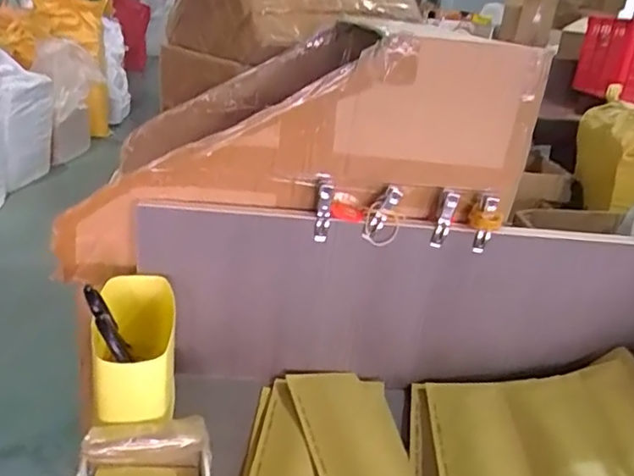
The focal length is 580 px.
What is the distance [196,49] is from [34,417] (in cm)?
158.6

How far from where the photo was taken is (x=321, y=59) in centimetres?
90.1

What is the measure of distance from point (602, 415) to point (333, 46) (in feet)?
2.019

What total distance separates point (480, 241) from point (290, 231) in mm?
195

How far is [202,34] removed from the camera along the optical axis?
3.468 ft

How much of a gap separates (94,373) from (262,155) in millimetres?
262

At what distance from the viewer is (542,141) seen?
257.5cm

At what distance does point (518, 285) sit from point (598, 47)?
90.38 inches

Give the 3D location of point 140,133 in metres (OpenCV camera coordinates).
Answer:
(-0.280, -0.166, 0.901)

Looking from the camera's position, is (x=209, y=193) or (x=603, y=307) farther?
(x=603, y=307)

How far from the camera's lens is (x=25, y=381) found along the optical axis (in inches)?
82.32

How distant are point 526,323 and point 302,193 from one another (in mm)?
287

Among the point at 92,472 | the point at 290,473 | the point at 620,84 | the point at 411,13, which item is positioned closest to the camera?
the point at 92,472

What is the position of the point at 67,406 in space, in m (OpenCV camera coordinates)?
(-0.899, 0.608, 2.035)

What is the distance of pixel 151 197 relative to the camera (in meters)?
0.586

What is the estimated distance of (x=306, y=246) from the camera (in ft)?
1.981

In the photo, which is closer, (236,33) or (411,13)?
(236,33)

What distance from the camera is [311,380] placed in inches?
25.38

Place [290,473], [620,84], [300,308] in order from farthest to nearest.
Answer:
[620,84] > [300,308] > [290,473]

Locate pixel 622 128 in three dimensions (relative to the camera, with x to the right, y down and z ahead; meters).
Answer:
(1.051, -0.378, 2.066)

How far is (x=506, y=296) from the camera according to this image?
64.1 cm

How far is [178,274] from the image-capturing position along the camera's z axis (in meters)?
0.630

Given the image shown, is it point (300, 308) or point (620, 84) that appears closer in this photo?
point (300, 308)
